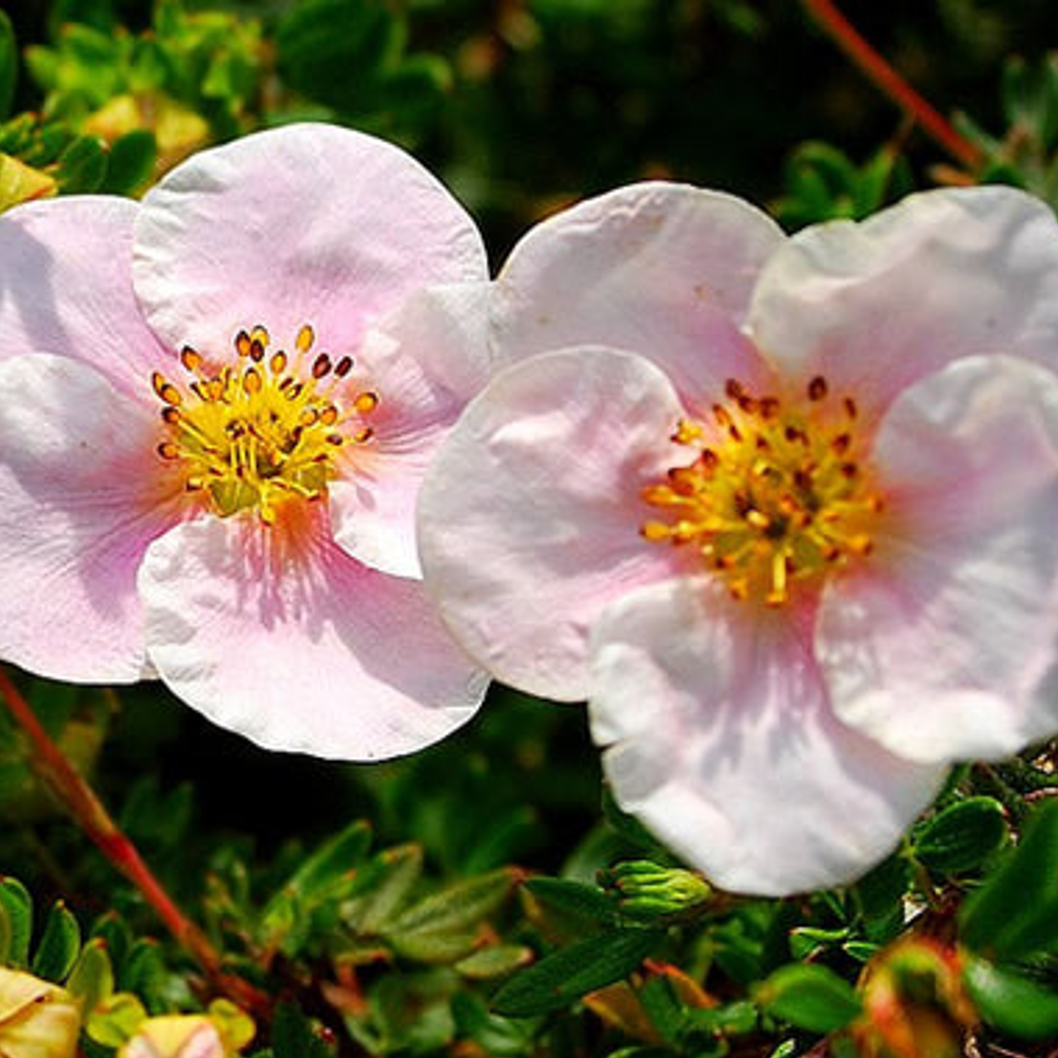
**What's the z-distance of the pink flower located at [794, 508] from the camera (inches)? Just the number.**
5.9

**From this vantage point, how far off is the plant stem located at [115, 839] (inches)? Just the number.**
6.8

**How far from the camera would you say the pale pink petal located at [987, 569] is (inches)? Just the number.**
5.6

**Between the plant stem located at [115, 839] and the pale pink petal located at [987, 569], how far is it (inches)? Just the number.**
2.2

